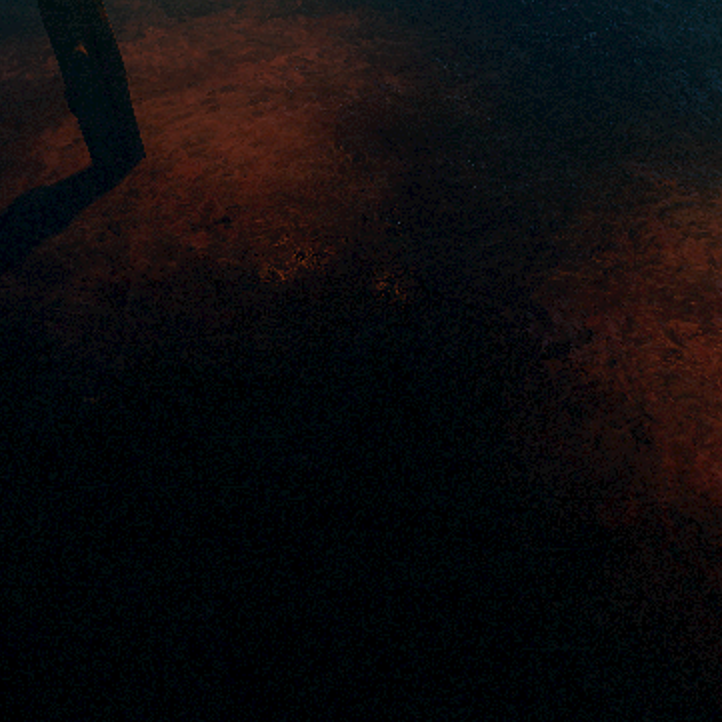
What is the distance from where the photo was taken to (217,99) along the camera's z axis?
24.2ft

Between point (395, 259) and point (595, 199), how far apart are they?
7.35ft

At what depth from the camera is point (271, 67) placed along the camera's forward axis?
7.81m

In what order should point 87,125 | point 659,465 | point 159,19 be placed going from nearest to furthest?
point 659,465 < point 87,125 < point 159,19

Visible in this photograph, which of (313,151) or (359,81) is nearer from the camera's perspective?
(313,151)

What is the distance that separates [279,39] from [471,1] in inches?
112

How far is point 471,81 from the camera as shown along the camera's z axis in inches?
304

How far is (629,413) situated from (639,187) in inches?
107

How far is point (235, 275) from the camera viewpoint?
592 centimetres

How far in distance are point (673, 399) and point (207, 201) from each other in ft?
15.5

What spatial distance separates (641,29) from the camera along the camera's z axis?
860cm

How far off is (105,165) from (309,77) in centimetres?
278

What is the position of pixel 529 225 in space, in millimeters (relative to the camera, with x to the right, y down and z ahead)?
(1663, -1379, 6206)

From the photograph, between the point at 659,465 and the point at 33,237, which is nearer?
the point at 659,465

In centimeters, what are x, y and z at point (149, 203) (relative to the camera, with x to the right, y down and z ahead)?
(-216, -165, 643)

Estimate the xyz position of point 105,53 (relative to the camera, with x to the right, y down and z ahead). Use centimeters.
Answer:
(-236, -287, 570)

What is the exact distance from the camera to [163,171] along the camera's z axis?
6.69 meters

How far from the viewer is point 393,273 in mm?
5918

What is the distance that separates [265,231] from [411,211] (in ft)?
4.83

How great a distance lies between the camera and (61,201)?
6405mm

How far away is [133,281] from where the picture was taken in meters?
5.83

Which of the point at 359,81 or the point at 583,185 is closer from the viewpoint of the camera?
the point at 583,185

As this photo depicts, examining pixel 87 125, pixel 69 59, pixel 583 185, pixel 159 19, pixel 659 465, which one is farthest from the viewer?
pixel 159 19
